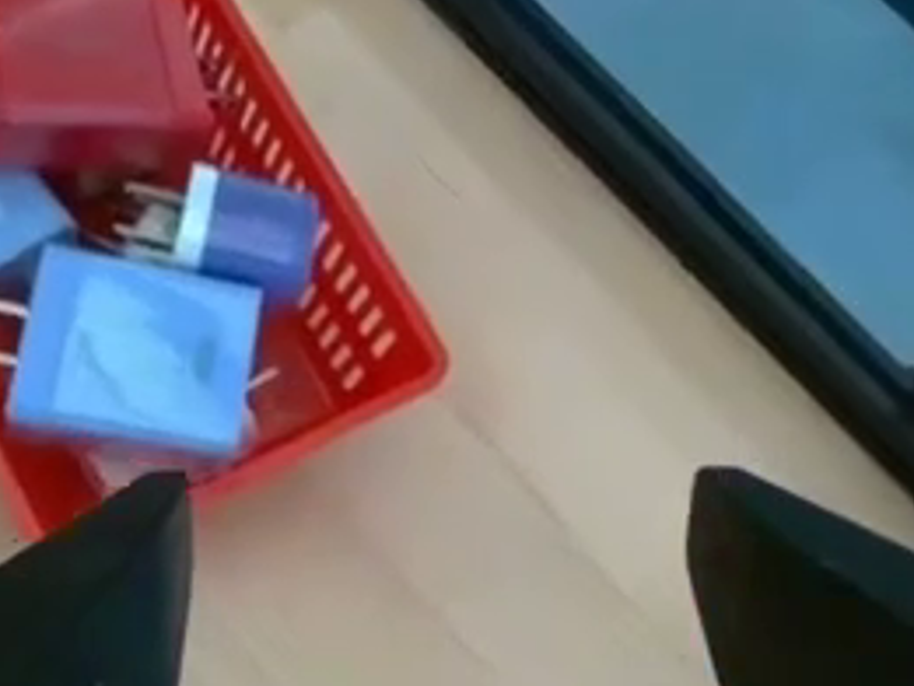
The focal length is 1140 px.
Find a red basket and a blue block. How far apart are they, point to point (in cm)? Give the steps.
Red basket: pixel (348, 344), depth ≈ 32.5 cm
Blue block: pixel (138, 344), depth ≈ 27.7 cm
Offset across the image ≈ 5.1 cm
Depth offset = 32.5 − 27.7 = 4.8 cm
Distance = √(offset across the image² + depth offset²) = √(5.1² + 4.8²) = 7.0 cm
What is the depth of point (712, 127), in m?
1.496
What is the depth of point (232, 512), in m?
0.325
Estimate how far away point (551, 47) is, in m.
0.393
